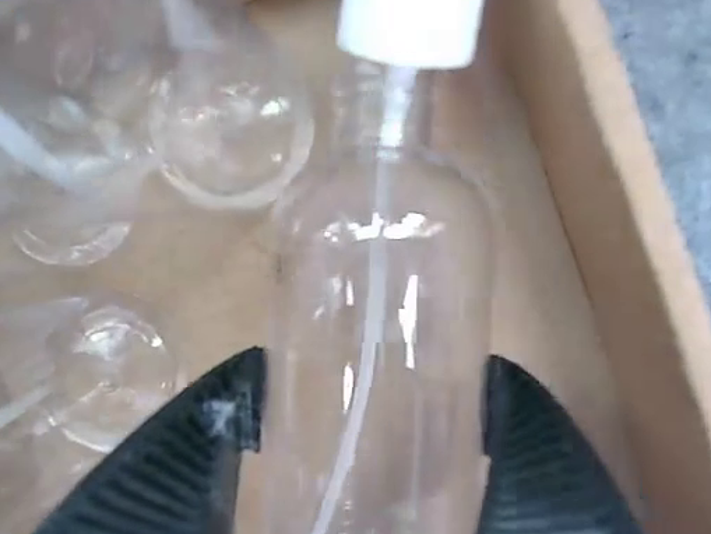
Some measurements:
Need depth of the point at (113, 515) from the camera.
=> 85 mm
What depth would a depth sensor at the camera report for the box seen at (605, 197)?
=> 108 mm
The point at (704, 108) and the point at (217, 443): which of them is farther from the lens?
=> the point at (704, 108)
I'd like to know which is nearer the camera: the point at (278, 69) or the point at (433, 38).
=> the point at (433, 38)
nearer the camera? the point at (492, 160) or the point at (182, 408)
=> the point at (182, 408)
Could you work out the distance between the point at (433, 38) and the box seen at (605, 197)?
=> 39 mm
